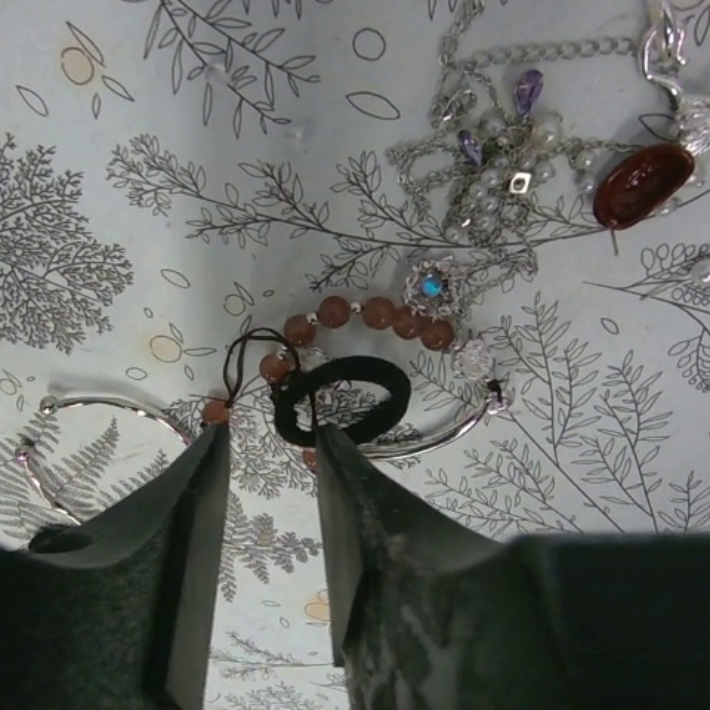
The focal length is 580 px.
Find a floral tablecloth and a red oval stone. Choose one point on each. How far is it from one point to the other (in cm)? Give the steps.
Floral tablecloth: pixel (21, 222), depth ~ 14.7 cm
Red oval stone: pixel (641, 178), depth ~ 11.3 cm
Gap across the image ~ 13.7 cm
Depth gap = 14.7 - 11.3 = 3.4 cm
Total distance = sqrt(gap across the image**2 + depth gap**2) = sqrt(13.7**2 + 3.4**2) = 14.1 cm
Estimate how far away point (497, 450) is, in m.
0.161
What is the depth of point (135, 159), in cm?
13.3
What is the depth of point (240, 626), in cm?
23.1
